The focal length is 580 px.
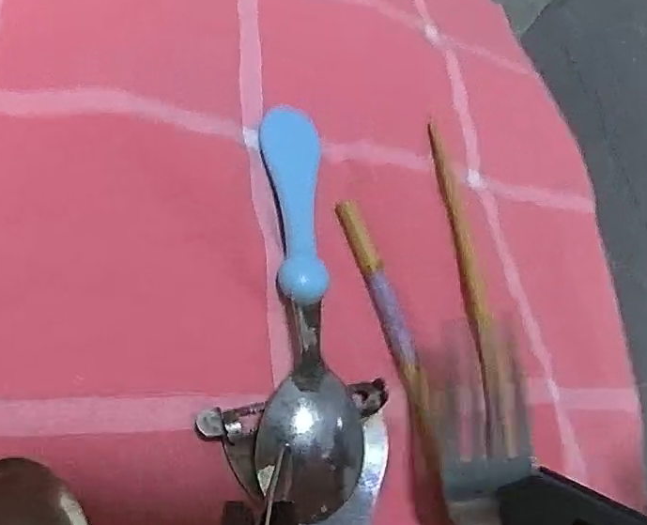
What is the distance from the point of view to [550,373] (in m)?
0.21

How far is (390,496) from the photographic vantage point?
6.30 inches

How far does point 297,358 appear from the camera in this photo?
166 mm

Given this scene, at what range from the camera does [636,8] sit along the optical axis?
66.3 centimetres

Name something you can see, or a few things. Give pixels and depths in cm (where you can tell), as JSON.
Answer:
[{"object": "pink checked cloth", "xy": [78, 245], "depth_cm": 15.5}, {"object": "steel peeler", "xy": [350, 517], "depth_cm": 14.6}, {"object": "blue-handled spoon", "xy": [299, 245], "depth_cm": 18.1}, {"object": "fork", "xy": [486, 433]}]

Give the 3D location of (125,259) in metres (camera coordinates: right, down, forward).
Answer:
(-0.056, -0.002, 0.159)

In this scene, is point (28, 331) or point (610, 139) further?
point (610, 139)

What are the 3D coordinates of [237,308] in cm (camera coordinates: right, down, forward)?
(-2.5, 1.3, 16.8)

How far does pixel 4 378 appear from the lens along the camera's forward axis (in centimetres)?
12.9

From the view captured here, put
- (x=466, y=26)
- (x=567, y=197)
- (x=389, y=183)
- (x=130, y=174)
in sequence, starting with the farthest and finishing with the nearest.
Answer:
(x=466, y=26) → (x=567, y=197) → (x=389, y=183) → (x=130, y=174)

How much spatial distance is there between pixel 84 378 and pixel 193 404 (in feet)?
0.10

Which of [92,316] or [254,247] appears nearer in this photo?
[92,316]

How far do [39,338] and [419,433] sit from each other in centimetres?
11.7

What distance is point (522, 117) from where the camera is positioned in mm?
295

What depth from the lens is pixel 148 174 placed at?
176 millimetres

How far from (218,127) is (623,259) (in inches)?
25.54

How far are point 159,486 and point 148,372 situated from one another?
0.102 feet

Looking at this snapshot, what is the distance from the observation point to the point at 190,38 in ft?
0.69
